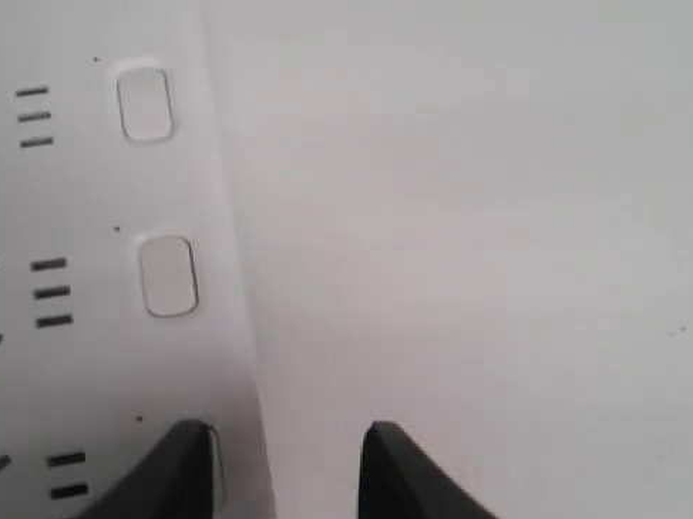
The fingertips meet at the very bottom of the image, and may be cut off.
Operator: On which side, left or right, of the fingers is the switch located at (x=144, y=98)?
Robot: left
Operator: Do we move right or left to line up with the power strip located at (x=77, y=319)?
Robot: left
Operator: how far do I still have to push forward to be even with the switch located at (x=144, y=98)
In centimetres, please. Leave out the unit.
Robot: 7.4
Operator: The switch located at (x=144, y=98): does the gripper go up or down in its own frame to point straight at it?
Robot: up
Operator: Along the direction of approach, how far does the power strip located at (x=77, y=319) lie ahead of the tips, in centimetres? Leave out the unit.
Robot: 4.3
